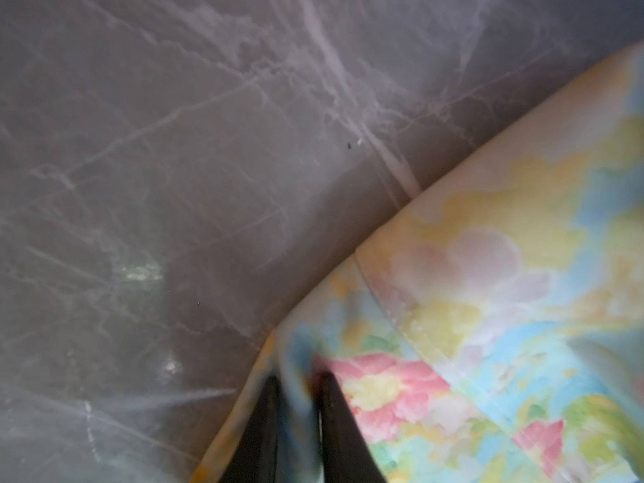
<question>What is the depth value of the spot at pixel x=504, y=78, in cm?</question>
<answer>I'd say 9.0 cm.</answer>
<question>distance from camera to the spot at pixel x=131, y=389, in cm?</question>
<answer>It's about 8.4 cm away.</answer>
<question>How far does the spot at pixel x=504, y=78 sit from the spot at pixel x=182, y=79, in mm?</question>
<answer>They're about 97 mm apart.</answer>
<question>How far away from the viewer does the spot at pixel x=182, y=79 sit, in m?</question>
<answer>About 0.066 m from the camera.</answer>
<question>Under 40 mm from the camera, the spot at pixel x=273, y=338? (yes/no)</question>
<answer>no</answer>
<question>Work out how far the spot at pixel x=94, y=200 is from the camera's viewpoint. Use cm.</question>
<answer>Somewhere near 6.7 cm.</answer>
